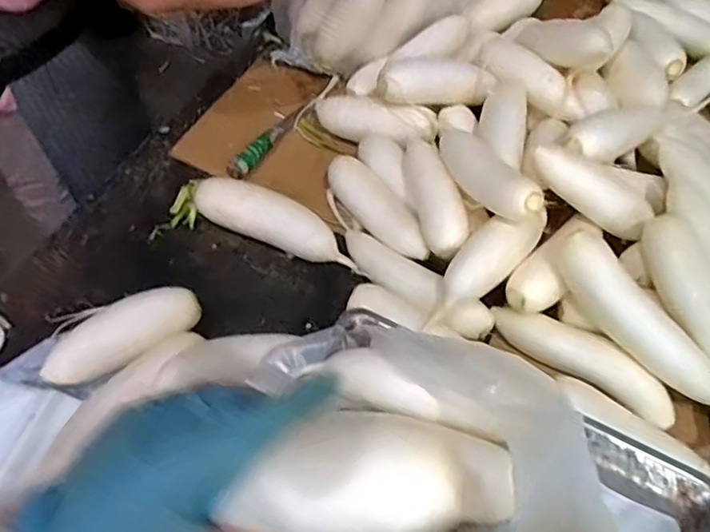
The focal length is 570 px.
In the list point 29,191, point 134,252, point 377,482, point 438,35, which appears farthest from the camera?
point 29,191

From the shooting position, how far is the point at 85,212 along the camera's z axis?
734 mm

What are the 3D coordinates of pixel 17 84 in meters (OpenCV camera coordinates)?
(-0.466, -0.251, 0.788)

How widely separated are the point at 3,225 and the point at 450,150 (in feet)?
6.12

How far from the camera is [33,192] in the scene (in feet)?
3.35

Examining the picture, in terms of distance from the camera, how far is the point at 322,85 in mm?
864

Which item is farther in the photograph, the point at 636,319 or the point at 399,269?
the point at 399,269

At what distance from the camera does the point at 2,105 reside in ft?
2.64

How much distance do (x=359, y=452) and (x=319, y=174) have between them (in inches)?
21.92

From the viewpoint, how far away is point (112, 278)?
2.264ft

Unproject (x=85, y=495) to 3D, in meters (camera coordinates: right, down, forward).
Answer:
(-0.121, 0.103, 0.256)

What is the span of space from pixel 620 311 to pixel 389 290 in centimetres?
23.6

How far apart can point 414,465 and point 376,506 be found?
0.088 feet

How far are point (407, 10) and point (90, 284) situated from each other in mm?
539

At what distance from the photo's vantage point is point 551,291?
0.61 metres

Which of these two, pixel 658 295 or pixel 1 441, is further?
pixel 658 295

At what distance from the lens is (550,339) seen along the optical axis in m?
0.59

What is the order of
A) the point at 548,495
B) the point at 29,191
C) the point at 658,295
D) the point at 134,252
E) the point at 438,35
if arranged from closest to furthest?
the point at 548,495, the point at 658,295, the point at 134,252, the point at 438,35, the point at 29,191

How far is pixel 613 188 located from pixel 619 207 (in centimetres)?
2.4

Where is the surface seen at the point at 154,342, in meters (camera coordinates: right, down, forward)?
(-0.209, 0.080, 0.596)

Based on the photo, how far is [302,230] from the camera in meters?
0.69

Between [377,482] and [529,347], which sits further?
[529,347]

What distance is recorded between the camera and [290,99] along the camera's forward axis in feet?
2.81
